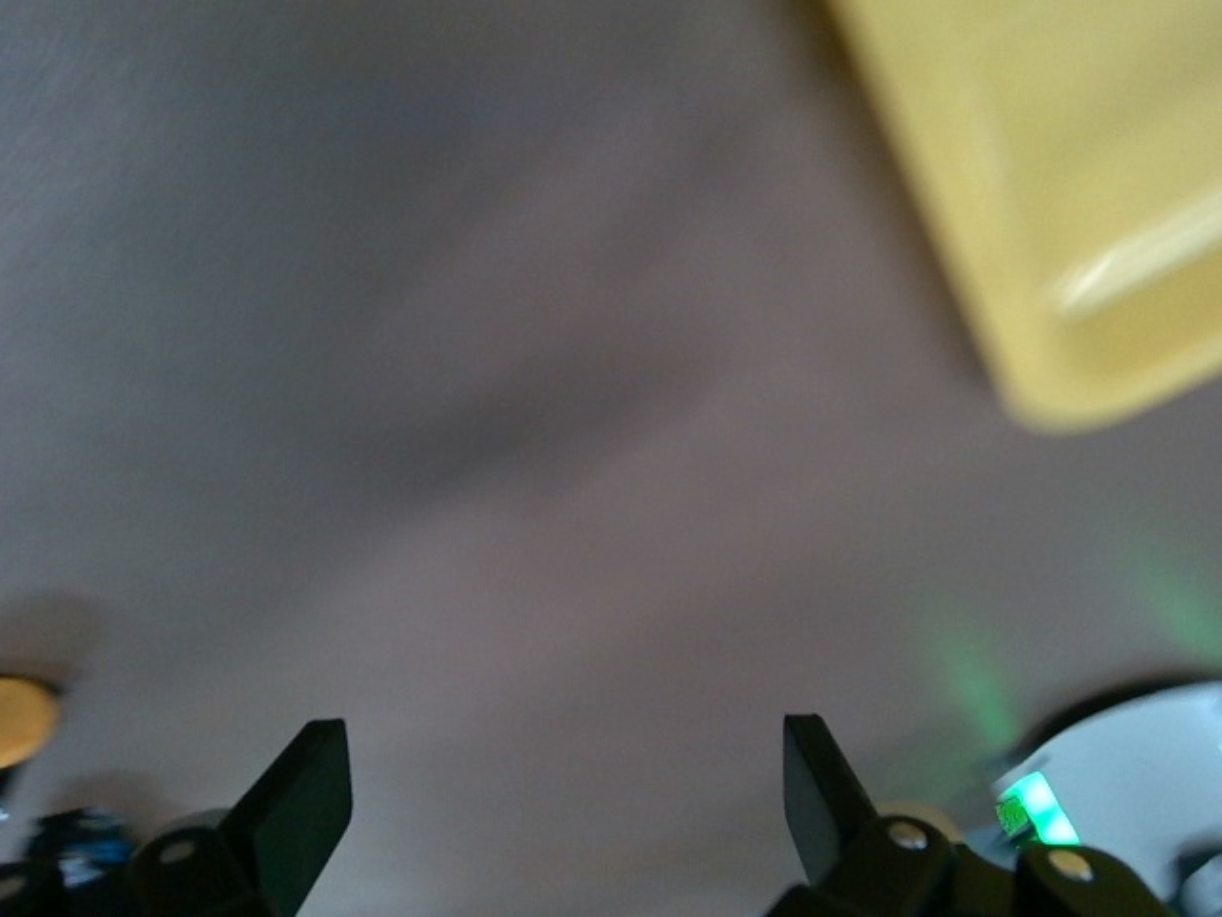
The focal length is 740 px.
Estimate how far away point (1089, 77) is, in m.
0.19
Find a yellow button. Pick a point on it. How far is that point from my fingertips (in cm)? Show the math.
Where the fingertips would meet: at (566, 730), depth ≈ 16.4 cm
Yellow button: at (31, 705), depth ≈ 30.3 cm
Ahead = object depth − fingertip depth = 30.3 − 16.4 = 13.9 cm
Right of the fingertips ≈ -23.1 cm
Down from the fingertips ≈ 4.1 cm
Straight-line distance = √(ahead² + right² + down²) = √(13.9² + (-23.1)² + 4.1²) = 27.3 cm
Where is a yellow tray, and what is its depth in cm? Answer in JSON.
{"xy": [1054, 125], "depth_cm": 19.8}
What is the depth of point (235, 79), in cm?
16.1
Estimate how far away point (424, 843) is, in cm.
51.0
